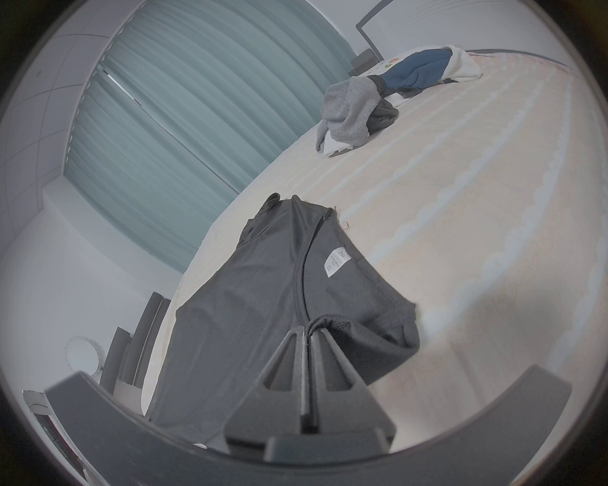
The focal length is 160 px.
In this picture, how far from the camera is the surface at <403, 262>?

Roughly 12.3 centimeters

How much farther away does the surface at <241, 183> sit than the surface at <361, 167>?

Roughly 122.4 centimeters

Find the depth of the surface at <365, 293>.

Roughly 12.8 centimeters

Give me the direct distance from the surface at <365, 293> to the surface at <403, 262>.

Roughly 4.2 centimeters

